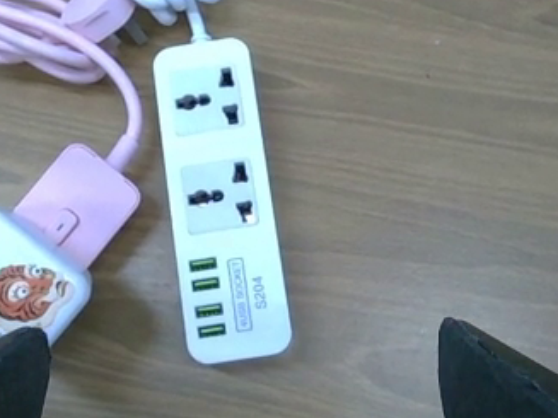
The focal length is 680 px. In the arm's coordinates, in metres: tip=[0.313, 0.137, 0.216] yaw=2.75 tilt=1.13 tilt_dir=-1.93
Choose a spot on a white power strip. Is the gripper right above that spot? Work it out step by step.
White power strip: pixel (236, 314)
Spot straight below the gripper: (281, 388)
Gap right in the picture ≈ -0.018 m
Gap up in the picture ≈ 0.031 m
Picture right, in the arm's axes = (cos(yaw), sin(yaw)) = (cos(2.75), sin(2.75)) = (-0.924, 0.382)
Picture up, in the arm's axes = (-sin(yaw), cos(yaw)) = (-0.382, -0.924)
Move = gap right × picture right + gap up × picture up = -0.018 × (-0.924, 0.382) + 0.031 × (-0.382, -0.924) = (0.005, -0.036) m
New position = tip + move = (0.313, 0.137) + (0.005, -0.036) = (0.318, 0.101) m
Distance to move = √(0.005² + (-0.036)²) = 0.036 m
Lined up (within 0.02 m)? 0.036 ≥ 0.02, so no
